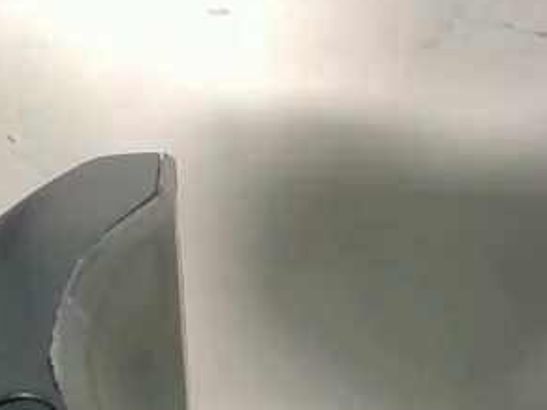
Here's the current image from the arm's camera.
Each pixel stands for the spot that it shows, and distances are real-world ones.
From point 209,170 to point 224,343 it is 73mm.
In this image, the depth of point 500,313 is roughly 251mm.
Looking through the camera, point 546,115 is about 216mm away.
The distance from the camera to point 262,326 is 269mm.
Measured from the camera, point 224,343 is 276mm away.
